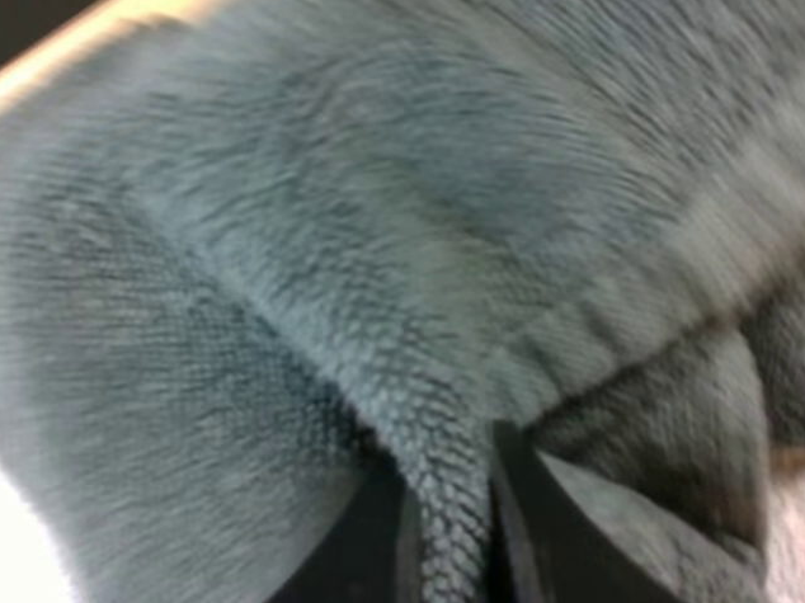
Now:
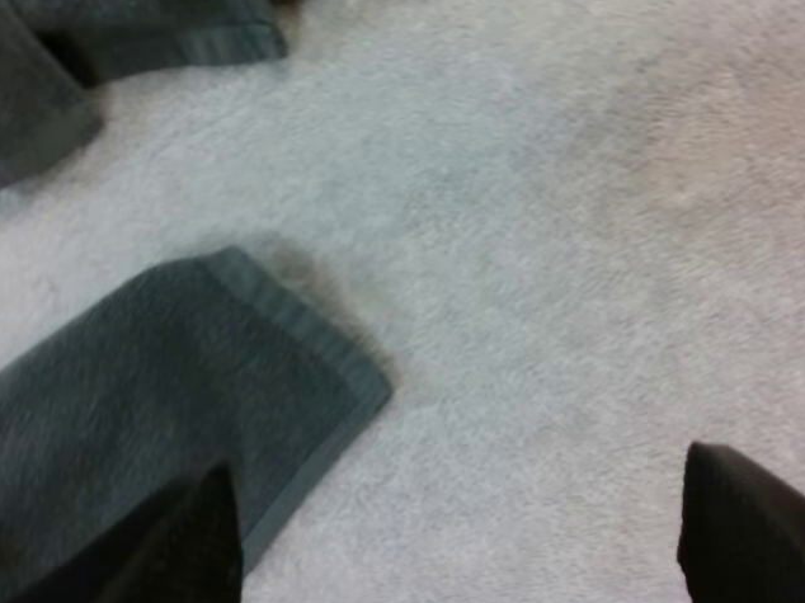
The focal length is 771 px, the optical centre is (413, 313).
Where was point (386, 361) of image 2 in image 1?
out of view
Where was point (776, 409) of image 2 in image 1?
out of view
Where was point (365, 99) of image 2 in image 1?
out of view
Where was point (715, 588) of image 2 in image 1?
on the gripper
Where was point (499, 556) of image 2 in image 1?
out of view
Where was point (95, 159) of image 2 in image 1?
out of view
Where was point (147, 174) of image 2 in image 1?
out of view
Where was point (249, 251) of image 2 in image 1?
out of view
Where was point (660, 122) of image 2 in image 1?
out of view
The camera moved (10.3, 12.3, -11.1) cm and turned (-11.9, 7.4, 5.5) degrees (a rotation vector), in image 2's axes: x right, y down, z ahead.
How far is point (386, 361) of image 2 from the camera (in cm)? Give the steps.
In image 1: out of view, so can't triangulate
Depth by eye ≈ 28.0 cm
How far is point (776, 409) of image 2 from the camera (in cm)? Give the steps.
In image 1: out of view, so can't triangulate
Depth by eye ≈ 23.7 cm
